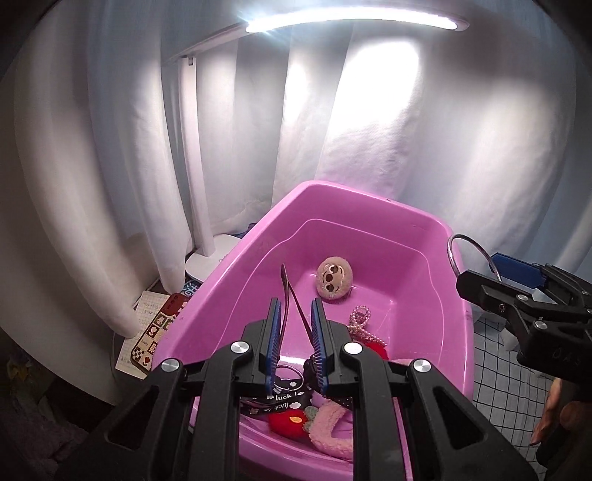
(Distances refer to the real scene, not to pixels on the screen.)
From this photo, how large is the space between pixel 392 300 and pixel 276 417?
0.30 metres

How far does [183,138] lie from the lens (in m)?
0.28

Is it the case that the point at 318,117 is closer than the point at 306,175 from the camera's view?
Yes

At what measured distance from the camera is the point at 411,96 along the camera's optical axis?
22.0 centimetres

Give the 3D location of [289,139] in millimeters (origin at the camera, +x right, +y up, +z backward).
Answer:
(-12, 182, -351)

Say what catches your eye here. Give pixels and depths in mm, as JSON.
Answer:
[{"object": "thin dark hair clip", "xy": [284, 285], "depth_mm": 359}]

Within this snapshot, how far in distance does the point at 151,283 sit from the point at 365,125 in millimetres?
484

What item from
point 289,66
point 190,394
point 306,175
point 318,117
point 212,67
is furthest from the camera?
point 306,175

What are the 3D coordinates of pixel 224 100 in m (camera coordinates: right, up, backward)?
(-0.113, 0.233, -0.293)

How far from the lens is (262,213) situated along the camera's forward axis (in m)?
0.56

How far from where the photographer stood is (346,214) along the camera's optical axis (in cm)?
36.6

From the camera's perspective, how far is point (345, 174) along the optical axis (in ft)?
1.11

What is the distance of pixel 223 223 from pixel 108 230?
0.25m

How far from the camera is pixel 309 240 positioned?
1.319ft

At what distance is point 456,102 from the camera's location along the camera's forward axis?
230 mm

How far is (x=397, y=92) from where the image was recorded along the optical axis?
224mm

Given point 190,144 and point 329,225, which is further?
point 329,225

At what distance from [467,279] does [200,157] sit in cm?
37.7
